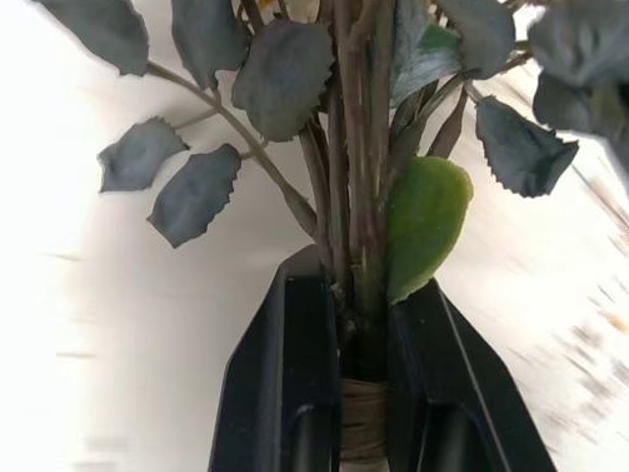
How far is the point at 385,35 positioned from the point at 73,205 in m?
0.093

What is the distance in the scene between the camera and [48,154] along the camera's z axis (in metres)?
0.129

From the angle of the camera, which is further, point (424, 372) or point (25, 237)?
point (25, 237)

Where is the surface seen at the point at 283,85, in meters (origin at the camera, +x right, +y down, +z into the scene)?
(-0.005, -0.024, 0.079)

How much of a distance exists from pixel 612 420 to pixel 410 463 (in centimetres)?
8.9

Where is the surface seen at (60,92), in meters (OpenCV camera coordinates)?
(-0.069, -0.039, 0.131)

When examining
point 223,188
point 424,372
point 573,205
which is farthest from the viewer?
point 573,205

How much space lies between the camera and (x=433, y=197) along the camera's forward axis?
0.262 feet

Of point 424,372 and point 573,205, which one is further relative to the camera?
point 573,205

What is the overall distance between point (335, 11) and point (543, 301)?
9.6 centimetres

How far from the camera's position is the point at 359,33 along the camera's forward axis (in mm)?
75

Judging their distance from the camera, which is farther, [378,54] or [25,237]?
[25,237]

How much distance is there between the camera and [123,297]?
0.124 meters

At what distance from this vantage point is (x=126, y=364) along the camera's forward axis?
0.401 ft

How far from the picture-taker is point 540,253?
135 mm

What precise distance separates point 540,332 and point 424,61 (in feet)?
0.282

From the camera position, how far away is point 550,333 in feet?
0.433

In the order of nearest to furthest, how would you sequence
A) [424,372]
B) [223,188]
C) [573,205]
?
1. [424,372]
2. [223,188]
3. [573,205]

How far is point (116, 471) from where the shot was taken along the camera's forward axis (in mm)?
118

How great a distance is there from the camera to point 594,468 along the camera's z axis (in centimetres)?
12.7

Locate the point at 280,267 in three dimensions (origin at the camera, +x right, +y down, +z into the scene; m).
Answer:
(-0.006, 0.005, 0.086)

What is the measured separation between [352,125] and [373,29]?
0.015 meters
